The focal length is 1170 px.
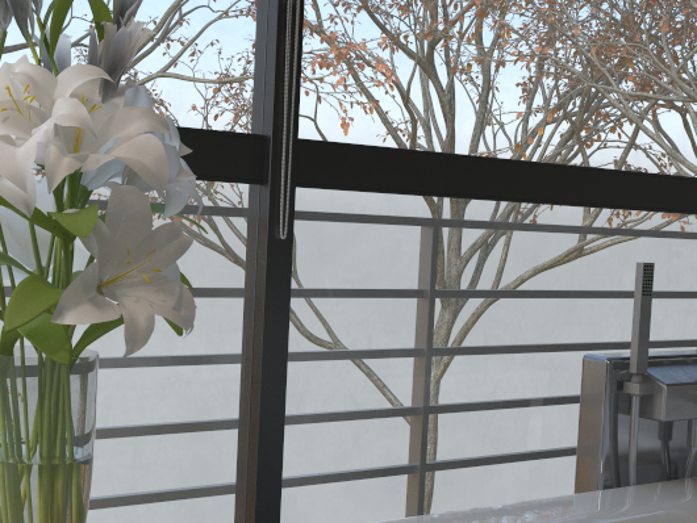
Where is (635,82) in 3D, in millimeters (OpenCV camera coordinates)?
(3463, -2164, 14393)

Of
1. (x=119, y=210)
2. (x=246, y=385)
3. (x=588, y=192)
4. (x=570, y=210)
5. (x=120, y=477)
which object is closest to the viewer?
(x=119, y=210)

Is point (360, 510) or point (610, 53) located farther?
point (610, 53)

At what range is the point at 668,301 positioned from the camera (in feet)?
14.1

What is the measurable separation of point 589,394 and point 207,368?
1.65m

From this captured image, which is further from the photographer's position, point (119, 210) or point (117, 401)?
point (117, 401)

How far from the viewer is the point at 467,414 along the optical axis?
12.1ft

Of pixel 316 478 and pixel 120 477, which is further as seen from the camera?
pixel 316 478

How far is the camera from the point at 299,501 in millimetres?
3497

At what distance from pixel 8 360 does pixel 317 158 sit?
99cm

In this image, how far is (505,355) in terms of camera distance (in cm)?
380

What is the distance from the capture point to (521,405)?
5252mm

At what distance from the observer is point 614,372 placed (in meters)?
2.01

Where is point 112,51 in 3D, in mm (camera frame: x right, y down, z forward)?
(-278, -247, 1370)

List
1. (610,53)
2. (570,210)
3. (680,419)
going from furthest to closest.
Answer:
(610,53) → (570,210) → (680,419)

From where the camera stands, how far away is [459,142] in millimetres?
3833

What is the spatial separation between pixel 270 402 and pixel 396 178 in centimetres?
54

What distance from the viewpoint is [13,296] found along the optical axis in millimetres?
1262

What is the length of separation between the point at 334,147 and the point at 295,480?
9.14ft

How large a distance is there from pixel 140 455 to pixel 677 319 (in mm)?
2095

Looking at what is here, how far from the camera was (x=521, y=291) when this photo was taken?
528 cm

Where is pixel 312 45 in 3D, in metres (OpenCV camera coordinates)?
(-0.12, -0.68, 3.69)

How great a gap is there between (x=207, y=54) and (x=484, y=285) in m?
1.15
